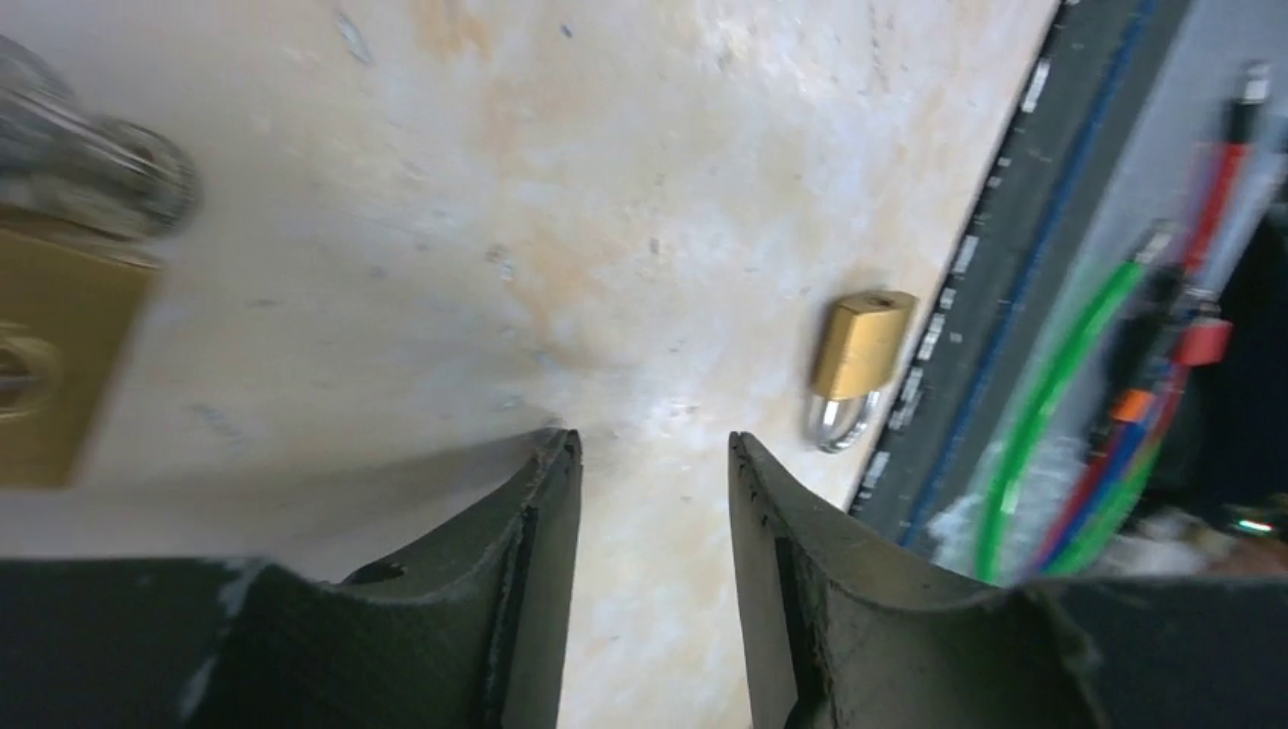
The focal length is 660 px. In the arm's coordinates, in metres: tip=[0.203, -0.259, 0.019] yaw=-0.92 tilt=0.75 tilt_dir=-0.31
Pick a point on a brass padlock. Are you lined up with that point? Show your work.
Brass padlock: at (869, 318)
Where the gripper would land if lowered straight down: (615, 420)
Gap right in the picture: about 0.093 m
Gap up in the picture: about 0.005 m
Picture right, in the arm's axes = (cos(yaw), sin(yaw)) = (cos(-0.92), sin(-0.92)) = (0.606, -0.796)
Picture up, in the arm's axes = (-sin(yaw), cos(yaw)) = (0.796, 0.606)
Move = gap right * picture right + gap up * picture up = 0.093 * (0.606, -0.796) + 0.005 * (0.796, 0.606) = (0.060, -0.071) m
Goal = tip + move = (0.203, -0.259) + (0.060, -0.071) = (0.263, -0.330) m
Distance to move = sqrt(0.060^2 + (-0.071)^2) = 0.093 m
Lined up (within 0.02 m)? 0.093 >= 0.02, so no
